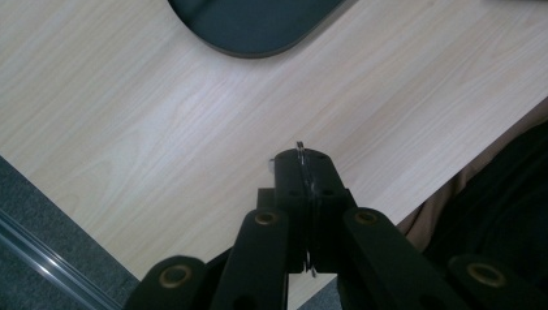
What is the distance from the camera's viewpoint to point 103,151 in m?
0.28

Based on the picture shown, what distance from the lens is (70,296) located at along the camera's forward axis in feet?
3.30

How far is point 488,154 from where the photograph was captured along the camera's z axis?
1.129 ft

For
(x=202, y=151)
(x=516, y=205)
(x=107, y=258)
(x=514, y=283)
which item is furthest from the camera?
(x=107, y=258)

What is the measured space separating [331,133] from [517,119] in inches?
7.60

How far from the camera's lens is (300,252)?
3.25 inches

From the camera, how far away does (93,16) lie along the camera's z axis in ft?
0.84

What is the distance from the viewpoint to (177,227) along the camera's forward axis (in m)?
0.29

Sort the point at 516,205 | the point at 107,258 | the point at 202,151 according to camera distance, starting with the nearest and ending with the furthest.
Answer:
the point at 202,151
the point at 516,205
the point at 107,258

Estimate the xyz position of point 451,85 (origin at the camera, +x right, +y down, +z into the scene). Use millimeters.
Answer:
(176, -69, 280)

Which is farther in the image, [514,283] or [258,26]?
[258,26]

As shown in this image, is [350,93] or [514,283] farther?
[350,93]

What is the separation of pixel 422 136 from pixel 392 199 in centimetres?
7.2

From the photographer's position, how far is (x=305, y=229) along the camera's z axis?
8.3cm

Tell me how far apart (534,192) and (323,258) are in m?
0.38

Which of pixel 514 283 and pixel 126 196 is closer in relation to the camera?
pixel 514 283

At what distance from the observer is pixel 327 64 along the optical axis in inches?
10.70

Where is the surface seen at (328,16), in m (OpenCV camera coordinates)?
(0.052, -0.131, 0.266)

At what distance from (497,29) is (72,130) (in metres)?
0.42

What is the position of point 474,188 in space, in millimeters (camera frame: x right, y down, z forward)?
(249, 41, 348)

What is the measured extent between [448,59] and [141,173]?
324 mm

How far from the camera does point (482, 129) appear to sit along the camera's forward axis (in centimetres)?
28.7

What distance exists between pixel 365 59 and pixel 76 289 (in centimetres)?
122.4
